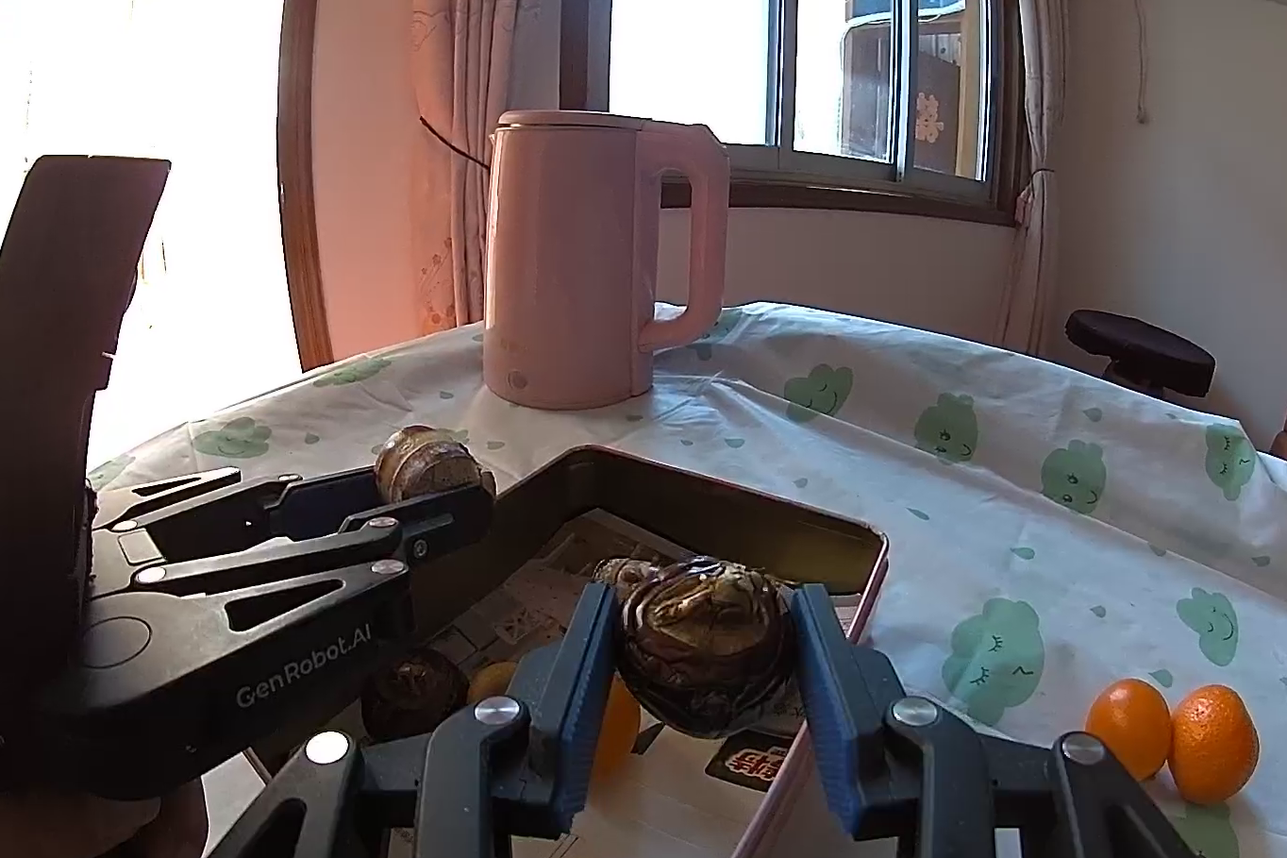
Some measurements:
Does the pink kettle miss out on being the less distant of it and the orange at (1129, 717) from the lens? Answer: yes
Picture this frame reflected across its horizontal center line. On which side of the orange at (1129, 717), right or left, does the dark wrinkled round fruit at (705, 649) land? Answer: left
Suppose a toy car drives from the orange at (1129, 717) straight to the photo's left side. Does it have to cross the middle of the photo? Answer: yes
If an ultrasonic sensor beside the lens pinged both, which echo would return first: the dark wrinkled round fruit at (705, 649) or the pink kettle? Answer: the dark wrinkled round fruit
